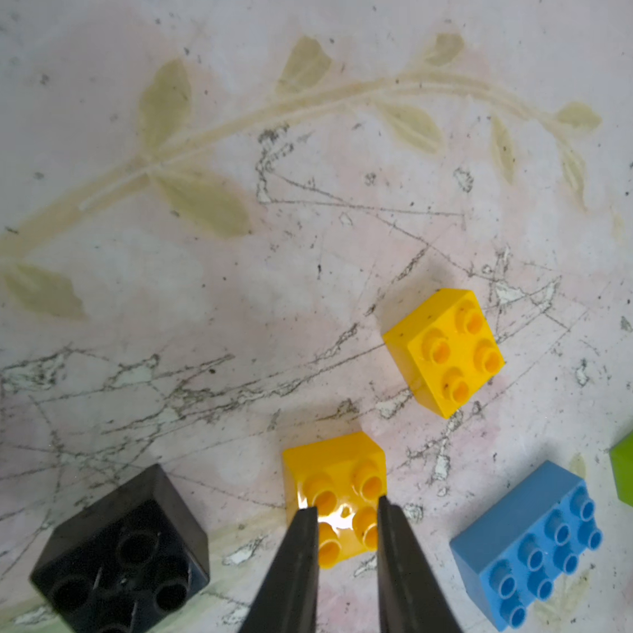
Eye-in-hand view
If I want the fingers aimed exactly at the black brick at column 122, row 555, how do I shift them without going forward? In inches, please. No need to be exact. 2 in left, 0 in down
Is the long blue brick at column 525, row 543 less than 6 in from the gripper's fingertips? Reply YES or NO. YES
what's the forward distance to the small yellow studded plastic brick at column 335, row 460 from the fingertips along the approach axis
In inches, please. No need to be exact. around 1 in
